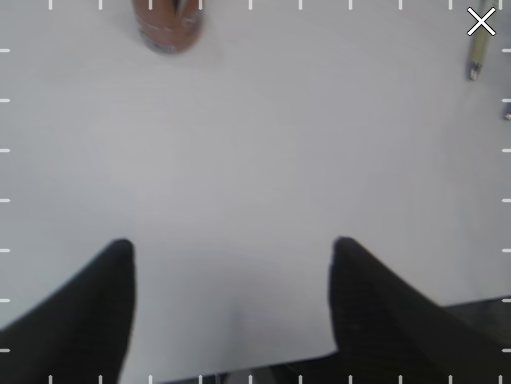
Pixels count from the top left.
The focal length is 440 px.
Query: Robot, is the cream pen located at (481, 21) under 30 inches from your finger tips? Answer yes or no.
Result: yes
